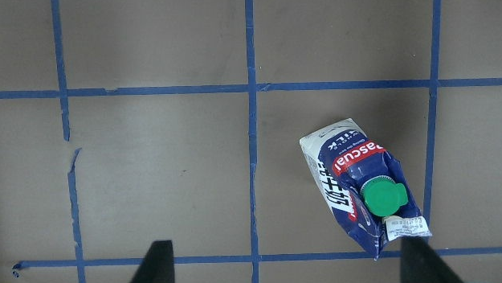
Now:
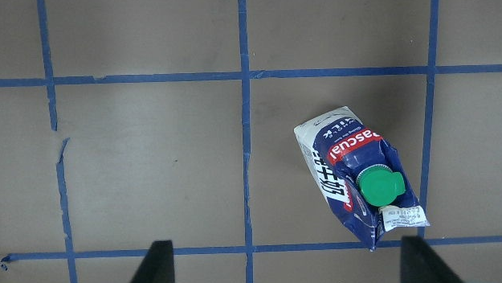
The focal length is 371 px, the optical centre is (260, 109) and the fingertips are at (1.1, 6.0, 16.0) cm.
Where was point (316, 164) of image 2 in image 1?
[321, 175]
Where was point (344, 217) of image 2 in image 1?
[349, 227]
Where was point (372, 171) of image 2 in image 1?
[375, 182]
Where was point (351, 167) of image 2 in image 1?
[355, 178]
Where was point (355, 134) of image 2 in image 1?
[359, 146]
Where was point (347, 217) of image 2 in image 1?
[351, 227]
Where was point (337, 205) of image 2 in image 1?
[342, 215]
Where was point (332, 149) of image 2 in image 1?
[336, 161]
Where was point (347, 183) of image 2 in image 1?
[351, 194]
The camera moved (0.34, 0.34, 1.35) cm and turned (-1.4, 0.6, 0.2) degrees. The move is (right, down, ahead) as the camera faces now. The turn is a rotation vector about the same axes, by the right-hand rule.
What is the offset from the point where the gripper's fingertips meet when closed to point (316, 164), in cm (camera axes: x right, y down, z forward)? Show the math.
In image 1: (321, 175)
Lens distortion: small
With the camera's turn undone = (321, 175) rotated by (1.4, -0.6, -0.2) degrees = (317, 165)
Shift in x = 317 - 316 = 1 px, too small to triangulate
Estimated depth ≈ 39.0 cm
Right of the camera = (x - centre x) · depth / focal length = (316 - 260) · 39.0 / 371 = 5.9 cm
Down from the camera = (y - centre y) · depth / focal length = (164 - 109) · 39.0 / 371 = 5.8 cm
Offset = (right, down, depth) - fingertips = (5.9, 5.8, 39.0) - (1.1, 6.0, 16.0) = (4.8, -0.2, 23.0) cm
Between the fingers? no
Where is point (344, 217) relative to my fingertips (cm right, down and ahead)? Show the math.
In image 1: (349, 227)
Lens distortion: small
With the camera's turn undone = (349, 227) rotated by (1.4, -0.6, -0.2) degrees = (345, 217)
Shift in x = 345 - 344 = 1 px, too small to triangulate
Estimated depth ≈ 35.3 cm
Right of the camera = (x - centre x) · depth / focal length = (344 - 260) · 35.3 / 371 = 8.0 cm
Down from the camera = (y - centre y) · depth / focal length = (217 - 109) · 35.3 / 371 = 10.3 cm
Offset = (right, down, depth) - fingertips = (8.0, 10.3, 35.3) - (1.1, 6.0, 16.0) = (6.9, 4.3, 19.3) cm
Between the fingers? no
